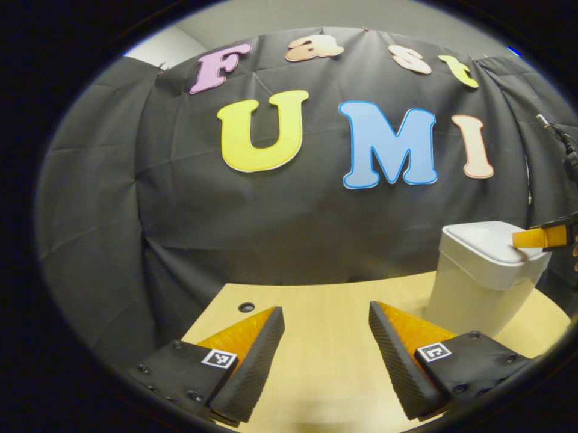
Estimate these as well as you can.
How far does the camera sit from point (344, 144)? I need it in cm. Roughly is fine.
54 cm.
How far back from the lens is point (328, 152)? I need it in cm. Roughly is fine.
Around 55 cm.
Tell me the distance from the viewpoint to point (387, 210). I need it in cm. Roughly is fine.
Around 55 cm.
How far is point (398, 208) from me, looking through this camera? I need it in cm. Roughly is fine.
It's about 54 cm away.
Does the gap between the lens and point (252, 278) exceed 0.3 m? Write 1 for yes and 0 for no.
1
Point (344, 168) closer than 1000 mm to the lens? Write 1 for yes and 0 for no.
1
